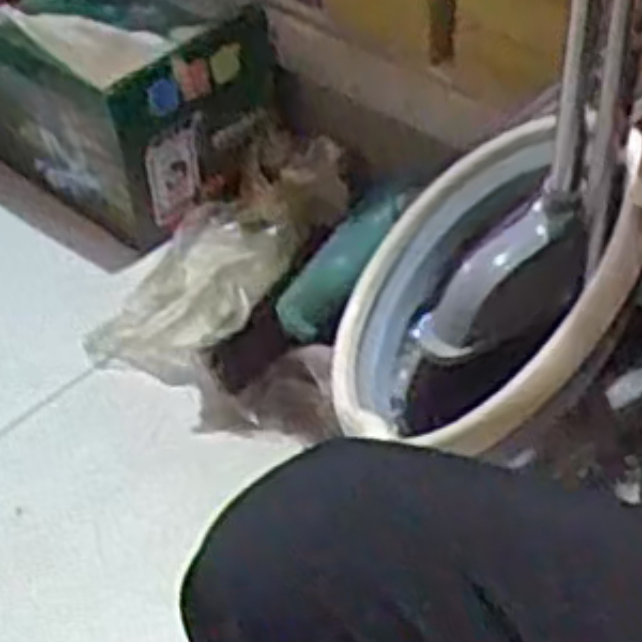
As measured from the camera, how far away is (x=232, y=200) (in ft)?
4.058

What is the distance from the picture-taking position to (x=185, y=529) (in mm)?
1002

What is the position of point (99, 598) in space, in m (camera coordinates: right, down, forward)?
(-0.174, 0.218, 0.957)

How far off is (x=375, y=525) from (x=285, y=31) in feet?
2.884

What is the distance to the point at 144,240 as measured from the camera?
4.029 ft

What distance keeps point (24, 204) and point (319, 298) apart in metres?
0.417

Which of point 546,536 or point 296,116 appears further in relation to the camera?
point 296,116

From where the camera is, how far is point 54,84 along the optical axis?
3.825 ft

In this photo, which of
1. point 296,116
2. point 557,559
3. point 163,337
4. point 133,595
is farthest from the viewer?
point 296,116

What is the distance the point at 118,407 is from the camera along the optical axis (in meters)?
1.083

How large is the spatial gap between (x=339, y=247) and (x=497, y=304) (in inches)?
9.72

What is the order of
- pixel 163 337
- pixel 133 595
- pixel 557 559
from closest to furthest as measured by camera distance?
pixel 557 559 < pixel 133 595 < pixel 163 337

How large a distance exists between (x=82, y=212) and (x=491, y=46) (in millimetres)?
435

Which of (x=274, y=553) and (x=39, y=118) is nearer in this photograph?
(x=274, y=553)

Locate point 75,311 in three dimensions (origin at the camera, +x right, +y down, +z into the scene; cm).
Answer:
(-22.8, -0.8, 115.6)

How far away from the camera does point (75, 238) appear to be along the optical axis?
1.238 metres

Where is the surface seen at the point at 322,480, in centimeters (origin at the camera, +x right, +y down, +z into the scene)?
(0.0, 6.0, 45.8)

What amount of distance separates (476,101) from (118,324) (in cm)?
39.4

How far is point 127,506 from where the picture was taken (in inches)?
40.09

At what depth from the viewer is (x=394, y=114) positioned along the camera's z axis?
1.160 m

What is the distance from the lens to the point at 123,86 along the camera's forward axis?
1.132m

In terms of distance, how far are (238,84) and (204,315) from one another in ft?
0.821
